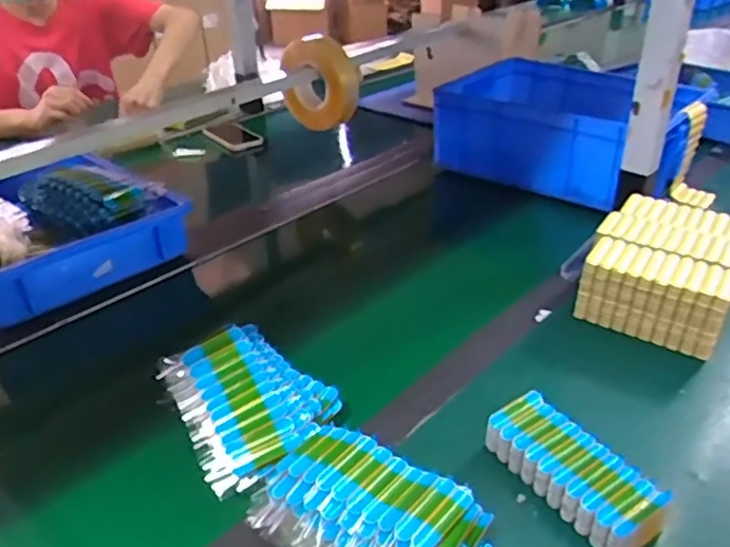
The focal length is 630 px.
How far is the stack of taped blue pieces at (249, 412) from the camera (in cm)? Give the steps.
Edges: (198, 461), (338, 390)
Physical size ≈ 15.2 cm
Size in pixels = sqrt((338 - 198)^2 + (461 - 390)^2) = 157 px
Distance = focal length * physical size / size in pixels = 630 * 15.2 / 157 = 61.0 cm
